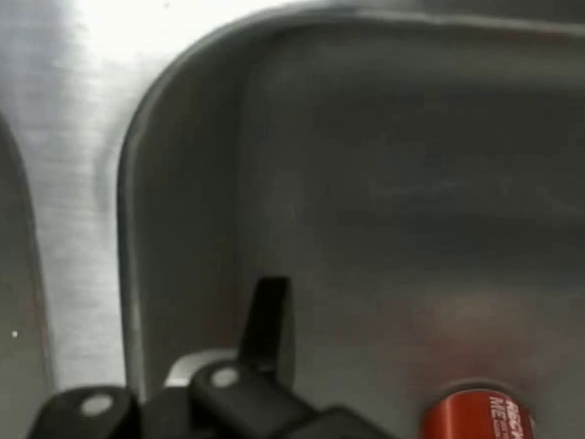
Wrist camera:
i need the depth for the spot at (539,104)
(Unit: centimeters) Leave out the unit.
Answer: 27.2
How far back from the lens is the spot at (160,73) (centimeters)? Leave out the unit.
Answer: 16.4
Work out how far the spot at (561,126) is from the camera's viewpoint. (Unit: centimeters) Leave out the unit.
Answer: 27.5
